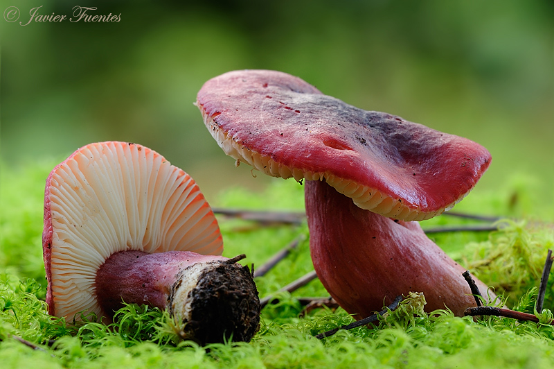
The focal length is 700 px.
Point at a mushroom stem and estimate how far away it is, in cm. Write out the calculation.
Location: (378, 256)
Endpoints: (307, 220), (475, 305)
Size in pixels = sqrt((475 - 307)**2 + (305 - 220)**2) = 188 px
True size ~ 4.7 cm
Distance = focal length * true size / size in pixels = 700 * 4.7 / 188 = 17.5 cm
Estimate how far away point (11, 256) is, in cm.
22.4
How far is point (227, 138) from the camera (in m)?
0.157
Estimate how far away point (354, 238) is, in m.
0.174
